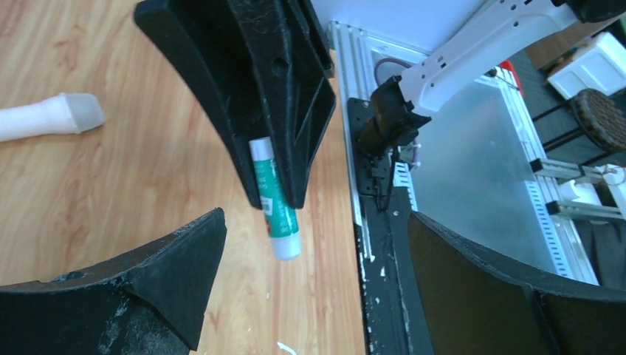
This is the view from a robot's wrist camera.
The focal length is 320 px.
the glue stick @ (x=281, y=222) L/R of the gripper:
Left.
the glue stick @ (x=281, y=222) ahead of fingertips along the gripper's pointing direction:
18 mm.
